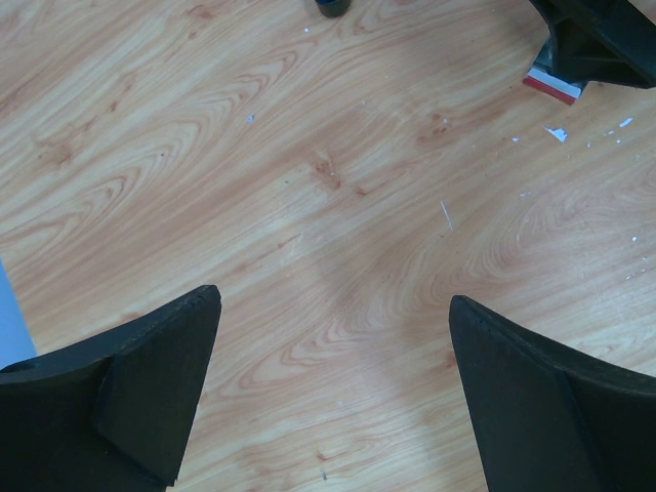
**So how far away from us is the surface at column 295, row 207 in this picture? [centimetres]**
31.9 cm

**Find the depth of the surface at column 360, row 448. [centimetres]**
30.3 cm

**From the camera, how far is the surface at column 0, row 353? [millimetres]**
379 mm

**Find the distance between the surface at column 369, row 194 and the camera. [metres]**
0.306 m

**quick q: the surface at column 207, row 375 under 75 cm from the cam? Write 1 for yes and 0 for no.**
1

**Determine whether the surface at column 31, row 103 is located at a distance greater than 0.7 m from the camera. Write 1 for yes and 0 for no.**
0

